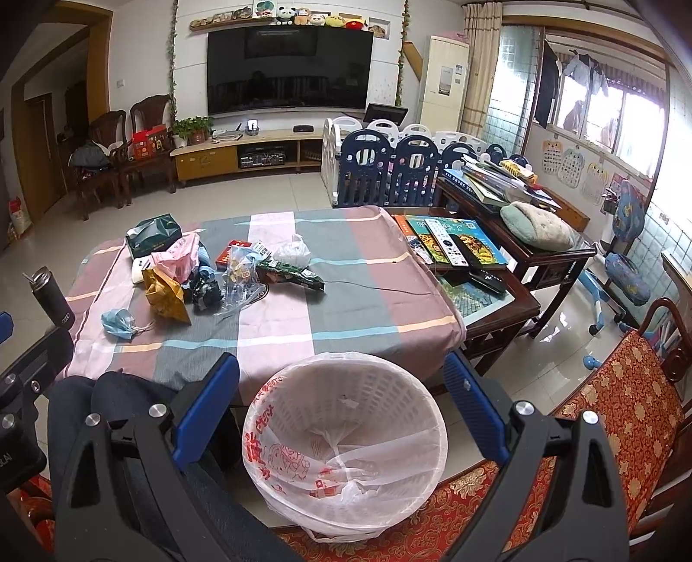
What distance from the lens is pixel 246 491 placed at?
52.5 cm

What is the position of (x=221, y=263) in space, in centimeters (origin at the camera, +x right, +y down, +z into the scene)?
(-27.4, -3.8, 55.7)

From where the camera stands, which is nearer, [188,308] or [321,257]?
[188,308]

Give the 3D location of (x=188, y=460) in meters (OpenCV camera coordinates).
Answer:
(-0.051, 0.059, 0.061)

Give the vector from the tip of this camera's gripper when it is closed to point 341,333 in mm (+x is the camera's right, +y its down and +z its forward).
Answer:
(-4, 56, 330)

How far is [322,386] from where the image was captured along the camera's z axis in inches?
16.87

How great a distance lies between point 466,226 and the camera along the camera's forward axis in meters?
0.76

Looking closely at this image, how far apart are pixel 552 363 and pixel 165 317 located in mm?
1467

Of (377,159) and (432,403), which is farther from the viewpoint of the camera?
(377,159)

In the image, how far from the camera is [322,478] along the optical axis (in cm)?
39.2

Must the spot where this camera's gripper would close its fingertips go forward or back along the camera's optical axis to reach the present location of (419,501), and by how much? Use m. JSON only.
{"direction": "forward", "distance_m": 0.109}

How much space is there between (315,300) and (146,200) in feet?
8.13

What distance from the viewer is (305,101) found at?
227.2 centimetres

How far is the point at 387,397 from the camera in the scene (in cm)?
42.4

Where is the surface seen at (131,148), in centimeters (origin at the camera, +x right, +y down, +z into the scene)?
(-212.0, -132.2, 179.0)

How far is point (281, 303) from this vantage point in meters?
0.50

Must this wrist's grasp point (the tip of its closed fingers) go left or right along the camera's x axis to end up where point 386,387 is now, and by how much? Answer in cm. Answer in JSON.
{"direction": "right", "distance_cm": 7.2}

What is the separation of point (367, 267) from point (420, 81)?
3.02 m

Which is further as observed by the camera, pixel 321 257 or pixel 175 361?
pixel 321 257

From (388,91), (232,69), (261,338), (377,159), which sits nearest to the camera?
(261,338)

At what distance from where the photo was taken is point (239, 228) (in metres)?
0.71

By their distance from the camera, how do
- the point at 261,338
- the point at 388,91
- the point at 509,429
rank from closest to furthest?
the point at 509,429 → the point at 261,338 → the point at 388,91

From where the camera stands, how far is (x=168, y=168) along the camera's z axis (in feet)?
6.37

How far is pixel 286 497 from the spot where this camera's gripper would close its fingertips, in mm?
277

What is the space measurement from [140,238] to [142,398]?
447 millimetres

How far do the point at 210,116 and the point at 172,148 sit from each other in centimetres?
53.2

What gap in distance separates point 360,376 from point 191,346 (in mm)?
297
